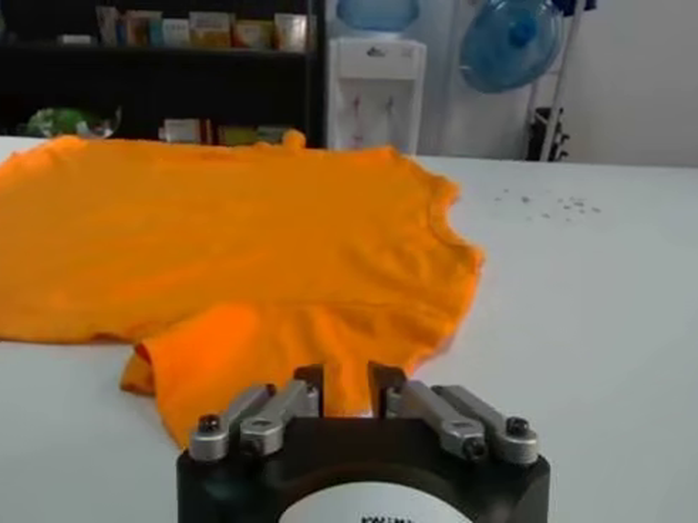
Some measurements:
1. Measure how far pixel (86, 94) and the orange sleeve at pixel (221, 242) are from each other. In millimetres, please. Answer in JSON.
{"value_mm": 1855}
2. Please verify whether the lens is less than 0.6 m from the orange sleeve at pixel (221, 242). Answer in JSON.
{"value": true}
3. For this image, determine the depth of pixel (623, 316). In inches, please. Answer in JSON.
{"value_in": 13.1}
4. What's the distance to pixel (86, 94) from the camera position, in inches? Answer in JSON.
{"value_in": 72.8}
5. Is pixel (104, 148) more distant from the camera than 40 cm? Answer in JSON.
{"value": true}
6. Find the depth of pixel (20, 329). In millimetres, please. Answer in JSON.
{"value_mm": 287}
